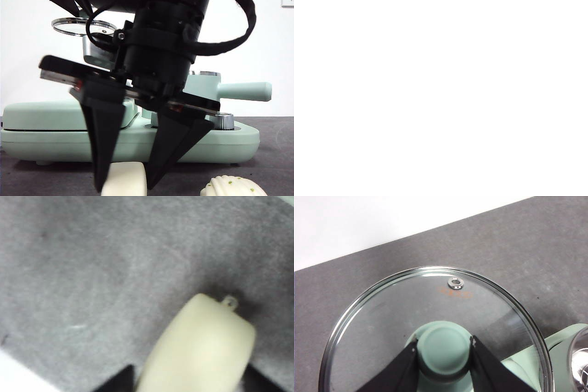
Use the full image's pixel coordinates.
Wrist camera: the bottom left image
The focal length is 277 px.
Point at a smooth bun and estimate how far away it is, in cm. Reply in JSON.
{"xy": [197, 365], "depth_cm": 10.4}
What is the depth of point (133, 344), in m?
0.14
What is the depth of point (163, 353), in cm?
10.7
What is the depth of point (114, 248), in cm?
13.5
